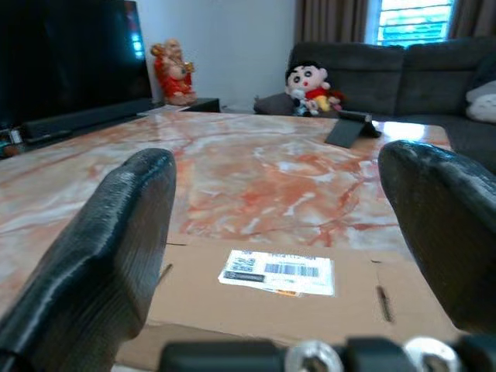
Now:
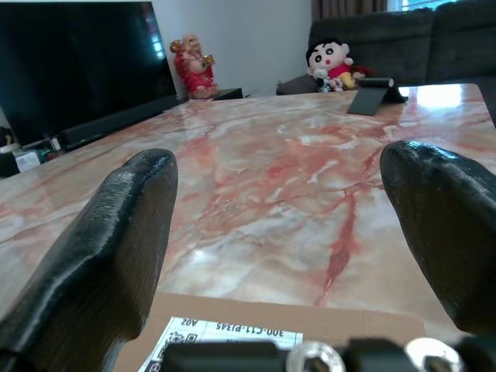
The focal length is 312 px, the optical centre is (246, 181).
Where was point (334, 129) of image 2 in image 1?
[311, 158]
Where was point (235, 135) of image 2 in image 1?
[212, 153]
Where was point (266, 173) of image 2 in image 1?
[243, 199]
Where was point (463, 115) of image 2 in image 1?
hidden
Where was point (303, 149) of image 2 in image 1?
[280, 176]
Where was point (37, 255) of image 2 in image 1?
out of view
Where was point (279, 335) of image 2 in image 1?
out of view
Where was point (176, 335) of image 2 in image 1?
out of view
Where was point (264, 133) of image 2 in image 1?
[242, 155]
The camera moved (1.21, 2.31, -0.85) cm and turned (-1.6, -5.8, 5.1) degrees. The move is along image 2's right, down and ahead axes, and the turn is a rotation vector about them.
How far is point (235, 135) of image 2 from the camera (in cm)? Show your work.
In image 1: (212, 153)
Lens distortion: small
Corrected for the turn = (212, 153) rotated by (1.6, 5.8, -5.1) degrees = (241, 146)
Parallax in y = 146 - 135 = 11 px
Pixels from centre = 146 - 181 = -35 px
Depth = (focal length * move down - pixels from centre * move ahead) / parallax = (312 * 2.31 - (-35) * (-0.85)) / 11 = (720.72 - 29.75) / 11 = 690.97 / 11 = 62.8 cm
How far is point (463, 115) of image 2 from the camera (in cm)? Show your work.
In image 1: hidden, so can't triangulate
Depth by eye ≈ 50.7 cm
